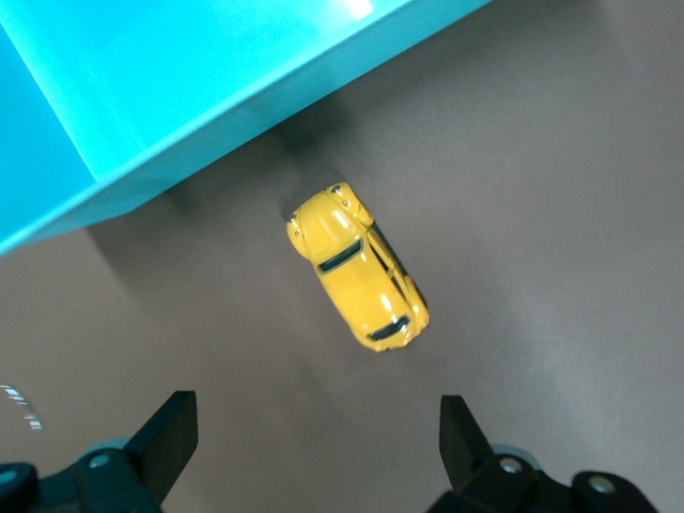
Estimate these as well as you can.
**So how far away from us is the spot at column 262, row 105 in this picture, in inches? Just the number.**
7.1

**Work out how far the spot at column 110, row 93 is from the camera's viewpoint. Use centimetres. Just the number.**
25.7

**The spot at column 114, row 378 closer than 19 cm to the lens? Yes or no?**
no

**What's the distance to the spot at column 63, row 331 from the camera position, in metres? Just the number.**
0.300

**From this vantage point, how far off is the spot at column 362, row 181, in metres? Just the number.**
0.251

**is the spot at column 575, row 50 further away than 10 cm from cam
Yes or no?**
yes

